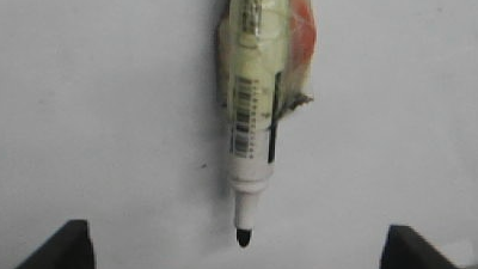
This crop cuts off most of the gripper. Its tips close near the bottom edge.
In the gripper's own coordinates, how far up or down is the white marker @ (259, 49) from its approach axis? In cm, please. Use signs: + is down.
-2.9
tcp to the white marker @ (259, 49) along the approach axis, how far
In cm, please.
5.3
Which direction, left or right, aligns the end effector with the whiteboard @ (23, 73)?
left
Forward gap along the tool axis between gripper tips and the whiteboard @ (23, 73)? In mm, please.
67
